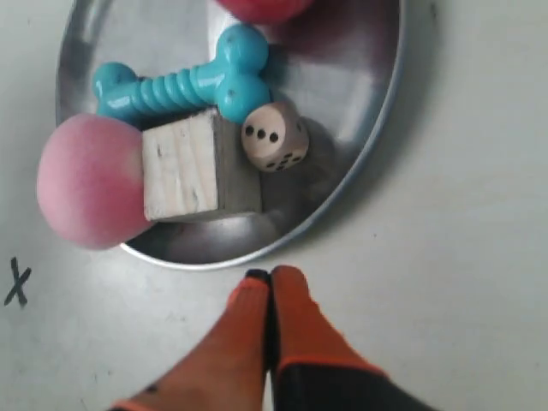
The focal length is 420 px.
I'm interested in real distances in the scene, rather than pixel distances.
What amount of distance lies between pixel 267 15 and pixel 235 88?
0.043 metres

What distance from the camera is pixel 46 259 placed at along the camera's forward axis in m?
0.349

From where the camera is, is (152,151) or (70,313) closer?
(152,151)

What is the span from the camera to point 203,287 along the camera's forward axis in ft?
0.906

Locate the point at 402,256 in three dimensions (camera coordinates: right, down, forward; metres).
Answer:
(0.067, 0.036, 0.220)

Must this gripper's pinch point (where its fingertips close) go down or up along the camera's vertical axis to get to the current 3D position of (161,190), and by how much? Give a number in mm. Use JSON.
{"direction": "up", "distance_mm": 30}

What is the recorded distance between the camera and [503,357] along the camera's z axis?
0.196 m

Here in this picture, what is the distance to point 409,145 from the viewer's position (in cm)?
22.3

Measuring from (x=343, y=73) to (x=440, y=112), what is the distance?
5.9 centimetres

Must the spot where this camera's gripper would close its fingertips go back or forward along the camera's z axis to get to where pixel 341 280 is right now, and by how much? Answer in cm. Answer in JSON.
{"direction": "forward", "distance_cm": 11.4}

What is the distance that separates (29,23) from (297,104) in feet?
0.952

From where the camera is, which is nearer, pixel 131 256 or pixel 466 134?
pixel 466 134

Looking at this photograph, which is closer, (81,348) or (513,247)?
(513,247)

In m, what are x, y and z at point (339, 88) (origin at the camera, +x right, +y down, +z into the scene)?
(0.039, -0.057, 0.244)

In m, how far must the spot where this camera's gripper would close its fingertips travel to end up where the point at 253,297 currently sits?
0.025

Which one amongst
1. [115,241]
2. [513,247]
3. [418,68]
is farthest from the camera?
[115,241]

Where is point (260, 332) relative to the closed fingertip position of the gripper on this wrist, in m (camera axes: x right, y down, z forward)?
(-0.002, -0.003, -0.036)

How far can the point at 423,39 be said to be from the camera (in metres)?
0.225

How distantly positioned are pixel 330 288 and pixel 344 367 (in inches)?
6.66

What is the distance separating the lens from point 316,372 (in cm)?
6.9

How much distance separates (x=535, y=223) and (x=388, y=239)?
0.067 metres

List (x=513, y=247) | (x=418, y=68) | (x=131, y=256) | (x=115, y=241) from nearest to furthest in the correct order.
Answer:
(x=513, y=247) < (x=418, y=68) < (x=115, y=241) < (x=131, y=256)

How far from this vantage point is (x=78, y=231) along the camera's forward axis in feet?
0.784

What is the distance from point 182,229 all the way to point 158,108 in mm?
81

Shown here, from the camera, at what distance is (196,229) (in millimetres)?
281

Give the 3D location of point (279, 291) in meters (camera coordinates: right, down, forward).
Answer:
(0.002, 0.025, 0.100)

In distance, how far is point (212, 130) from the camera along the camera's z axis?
0.222 meters
